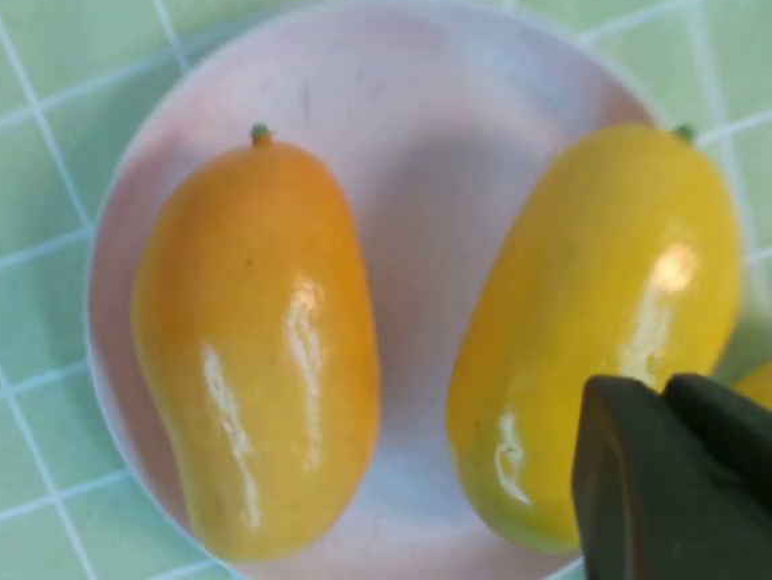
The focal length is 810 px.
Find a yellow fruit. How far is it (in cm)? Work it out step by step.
Position in the image: (598, 300)
Edges: (484, 519), (698, 151)
Span in the image = √((698 − 484)² + (519 − 151)²) = 426 px
True span ≈ 10.7 cm
Distance from the camera = focal length × true span ÷ span in the image = 810 × 10.7 ÷ 426 = 20.3 cm
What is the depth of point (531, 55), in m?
0.223
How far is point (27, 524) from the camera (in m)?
0.278
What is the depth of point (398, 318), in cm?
25.3
